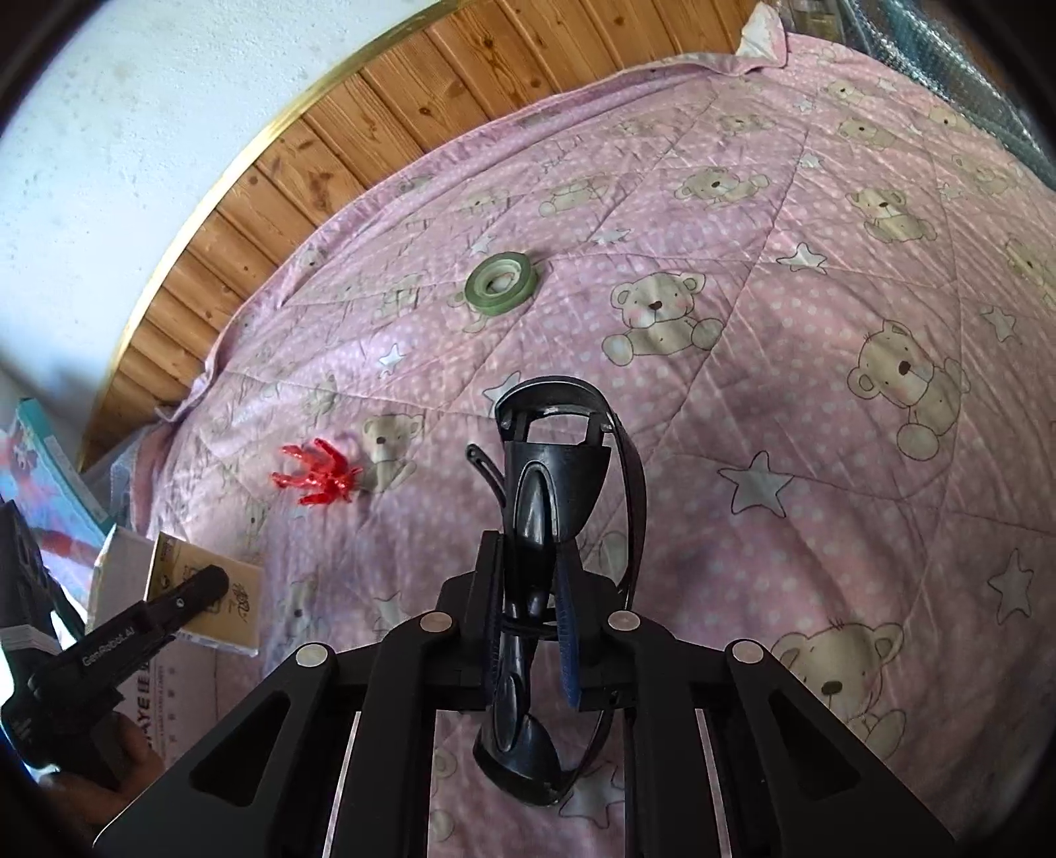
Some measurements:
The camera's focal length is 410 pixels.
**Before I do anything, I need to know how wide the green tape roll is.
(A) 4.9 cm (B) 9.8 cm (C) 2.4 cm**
A

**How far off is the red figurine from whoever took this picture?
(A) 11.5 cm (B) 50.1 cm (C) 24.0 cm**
C

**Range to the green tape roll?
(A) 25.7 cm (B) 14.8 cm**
A

